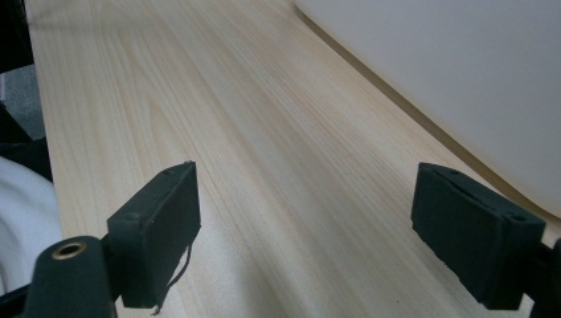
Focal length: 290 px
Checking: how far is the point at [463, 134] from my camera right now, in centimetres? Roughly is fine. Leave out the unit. 14
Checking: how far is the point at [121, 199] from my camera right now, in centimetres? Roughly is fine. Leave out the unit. 15
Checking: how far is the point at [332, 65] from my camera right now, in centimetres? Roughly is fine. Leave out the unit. 19
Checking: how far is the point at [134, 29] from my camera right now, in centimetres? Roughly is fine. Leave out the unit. 24
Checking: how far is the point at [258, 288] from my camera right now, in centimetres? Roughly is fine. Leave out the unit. 12
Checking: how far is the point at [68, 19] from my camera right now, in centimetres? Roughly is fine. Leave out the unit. 26
